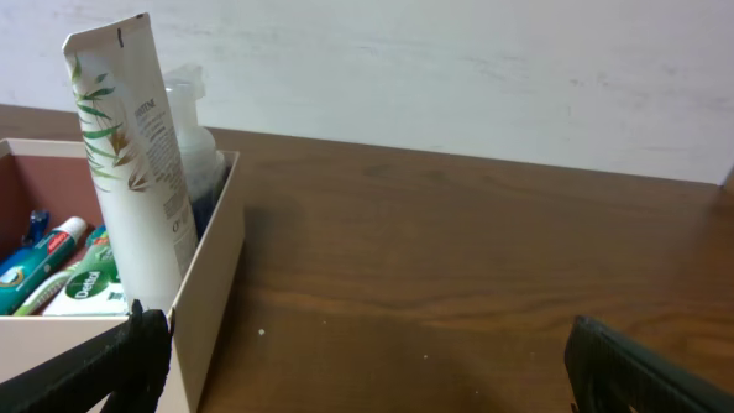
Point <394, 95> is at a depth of 58.2 centimeters.
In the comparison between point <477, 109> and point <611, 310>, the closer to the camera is point <611, 310>.
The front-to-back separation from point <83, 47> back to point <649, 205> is 38.8 centimeters.
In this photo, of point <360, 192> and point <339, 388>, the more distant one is point <360, 192>.
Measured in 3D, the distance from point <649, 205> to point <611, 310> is 26.4 centimeters.
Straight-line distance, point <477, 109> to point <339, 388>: 44.9 centimeters.
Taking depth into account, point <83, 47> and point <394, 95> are 46.3 centimeters apart.
